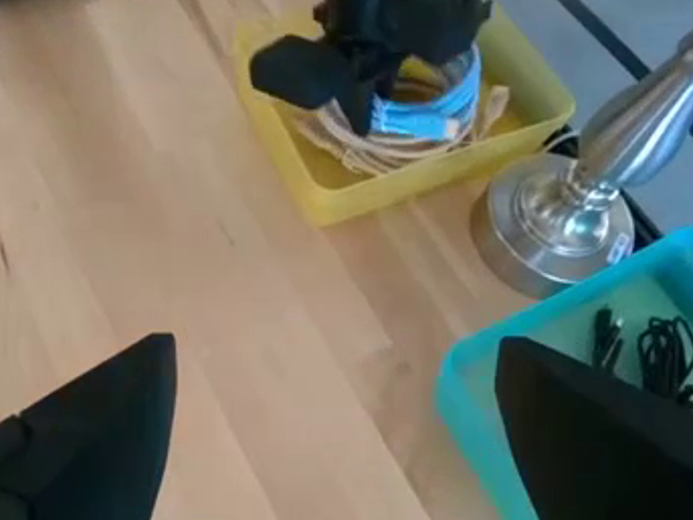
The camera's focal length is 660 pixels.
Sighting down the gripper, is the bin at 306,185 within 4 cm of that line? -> No
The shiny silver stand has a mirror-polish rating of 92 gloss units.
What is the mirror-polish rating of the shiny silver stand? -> Its mirror-polish rating is 92 gloss units.
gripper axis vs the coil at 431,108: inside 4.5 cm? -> No
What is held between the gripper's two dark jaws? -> Nothing
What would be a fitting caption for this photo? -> Yellow and teal bins of cables sit on a wooden tabletop beside a shiny metal stand.
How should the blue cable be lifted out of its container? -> Grip the whole coil gently and lift it slowly so it doesn't snag on the other cables.
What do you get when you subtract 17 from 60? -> Subtracting 17 from 60 gives 43.
